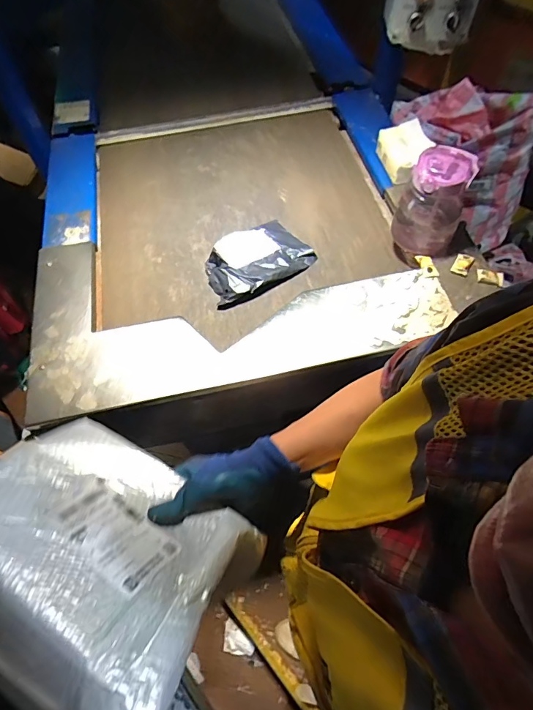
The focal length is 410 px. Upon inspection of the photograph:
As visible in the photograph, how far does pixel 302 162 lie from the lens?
0.99 metres

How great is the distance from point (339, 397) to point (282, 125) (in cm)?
86.5

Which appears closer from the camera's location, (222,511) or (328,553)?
(328,553)

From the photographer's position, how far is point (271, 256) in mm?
818

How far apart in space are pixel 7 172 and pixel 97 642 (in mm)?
2077

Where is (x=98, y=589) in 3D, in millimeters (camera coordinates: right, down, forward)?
(-149, 208, 365)

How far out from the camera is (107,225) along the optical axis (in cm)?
89.9

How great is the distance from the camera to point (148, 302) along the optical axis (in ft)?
2.69

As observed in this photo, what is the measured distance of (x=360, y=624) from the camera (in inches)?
11.20

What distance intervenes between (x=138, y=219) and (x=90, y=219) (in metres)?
0.10

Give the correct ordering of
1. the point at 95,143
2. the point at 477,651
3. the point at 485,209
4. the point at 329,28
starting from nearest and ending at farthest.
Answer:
the point at 477,651 → the point at 95,143 → the point at 329,28 → the point at 485,209

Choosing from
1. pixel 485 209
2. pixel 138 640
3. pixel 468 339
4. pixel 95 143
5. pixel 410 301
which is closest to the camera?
pixel 468 339

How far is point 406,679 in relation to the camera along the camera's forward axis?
24.8 centimetres

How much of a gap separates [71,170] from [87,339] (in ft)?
1.61

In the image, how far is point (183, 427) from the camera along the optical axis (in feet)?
2.70

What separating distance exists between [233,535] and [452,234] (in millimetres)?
699

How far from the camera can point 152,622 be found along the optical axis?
35.5 cm

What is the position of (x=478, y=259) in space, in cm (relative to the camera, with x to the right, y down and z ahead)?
(40.8, -18.4, 79.1)

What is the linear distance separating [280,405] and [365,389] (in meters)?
0.32

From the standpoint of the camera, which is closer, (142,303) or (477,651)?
(477,651)

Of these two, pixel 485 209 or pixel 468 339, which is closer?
pixel 468 339

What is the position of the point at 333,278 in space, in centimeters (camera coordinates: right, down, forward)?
(13.5, -15.4, 83.0)

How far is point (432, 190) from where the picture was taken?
692mm
